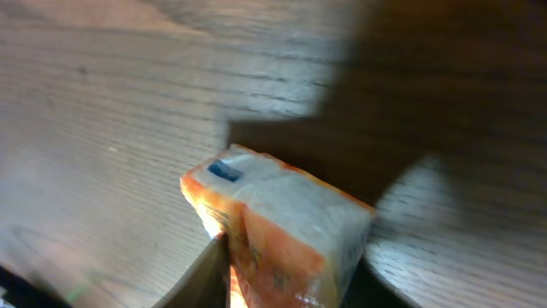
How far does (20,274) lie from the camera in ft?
1.290

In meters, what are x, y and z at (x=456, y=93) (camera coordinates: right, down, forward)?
(0.040, -0.013, 0.059)

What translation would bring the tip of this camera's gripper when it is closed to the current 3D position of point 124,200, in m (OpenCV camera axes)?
(-0.077, -0.010, 0.051)

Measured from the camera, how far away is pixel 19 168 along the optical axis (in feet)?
0.610

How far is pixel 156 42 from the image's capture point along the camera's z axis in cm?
8.5

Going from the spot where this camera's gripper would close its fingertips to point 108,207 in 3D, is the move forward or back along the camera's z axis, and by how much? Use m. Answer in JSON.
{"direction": "forward", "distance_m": 0.063}

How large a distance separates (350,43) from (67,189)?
18.7 cm

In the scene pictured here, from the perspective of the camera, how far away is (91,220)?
7.08 inches

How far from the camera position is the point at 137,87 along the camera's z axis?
0.098m

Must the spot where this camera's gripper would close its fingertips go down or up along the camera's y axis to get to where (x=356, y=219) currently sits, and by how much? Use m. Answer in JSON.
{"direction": "up", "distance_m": 0.017}

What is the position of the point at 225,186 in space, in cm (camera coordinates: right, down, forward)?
(-1.3, 1.0, 8.0)

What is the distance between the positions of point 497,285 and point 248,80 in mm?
91

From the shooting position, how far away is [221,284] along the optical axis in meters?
0.077

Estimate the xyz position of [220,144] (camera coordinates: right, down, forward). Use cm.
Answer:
(-1.7, -0.3, 9.5)

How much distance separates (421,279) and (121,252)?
7.10 inches

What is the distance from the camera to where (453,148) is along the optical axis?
0.064 m

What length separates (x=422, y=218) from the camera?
0.077 metres

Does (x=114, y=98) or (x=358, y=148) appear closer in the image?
(x=358, y=148)

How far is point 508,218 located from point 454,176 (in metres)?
0.017

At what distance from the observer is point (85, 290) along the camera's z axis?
0.285 m

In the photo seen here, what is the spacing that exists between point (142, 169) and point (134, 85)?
42 millimetres

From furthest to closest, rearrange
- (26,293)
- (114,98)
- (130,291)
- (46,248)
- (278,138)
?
(26,293) → (46,248) → (130,291) → (114,98) → (278,138)

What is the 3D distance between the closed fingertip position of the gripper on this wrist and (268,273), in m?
0.020

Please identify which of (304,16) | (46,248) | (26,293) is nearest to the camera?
(304,16)

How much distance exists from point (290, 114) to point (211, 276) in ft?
0.154

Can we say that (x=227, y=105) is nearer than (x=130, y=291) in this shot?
Yes

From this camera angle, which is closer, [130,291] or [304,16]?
[304,16]
